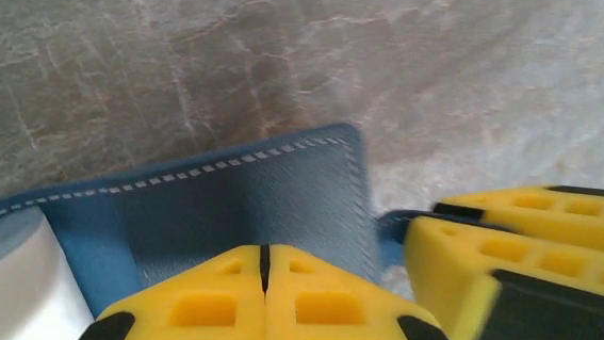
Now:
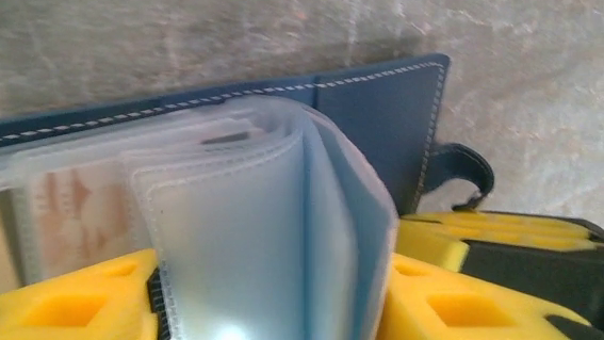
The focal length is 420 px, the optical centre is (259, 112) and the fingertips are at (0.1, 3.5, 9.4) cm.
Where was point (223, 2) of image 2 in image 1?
out of view
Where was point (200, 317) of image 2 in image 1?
out of view
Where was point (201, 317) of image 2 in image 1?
out of view
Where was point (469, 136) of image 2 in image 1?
[394, 140]
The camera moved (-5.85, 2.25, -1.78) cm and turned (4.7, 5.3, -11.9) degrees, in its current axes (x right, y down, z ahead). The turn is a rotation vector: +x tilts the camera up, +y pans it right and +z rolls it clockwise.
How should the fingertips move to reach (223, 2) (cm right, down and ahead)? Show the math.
Match in image 1: out of view, so can't triangulate
Estimated depth ≈ 10.2 cm
Right of the camera = (x - centre x) * depth / focal length = (223 - 259) * 10.2 / 420 = -0.9 cm
Down from the camera = (y - centre y) * depth / focal length = (2 - 112) * 10.2 / 420 = -2.7 cm
Offset = (right, down, depth) - fingertips = (-0.9, -2.7, 10.2) - (0.1, 3.5, 9.4) = (-1.0, -6.2, 0.8) cm
Would closing now pinch that exact spot? no
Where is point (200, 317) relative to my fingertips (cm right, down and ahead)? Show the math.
Match in image 1: out of view, so can't triangulate
Estimated depth ≈ 8.9 cm
Right of the camera = (x - centre x) * depth / focal length = (200 - 259) * 8.9 / 420 = -1.3 cm
Down from the camera = (y - centre y) * depth / focal length = (317 - 112) * 8.9 / 420 = 4.3 cm
Offset = (right, down, depth) - fingertips = (-1.3, 4.3, 8.9) - (0.1, 3.5, 9.4) = (-1.4, 0.8, -0.5) cm
Would closing now pinch that exact spot? yes
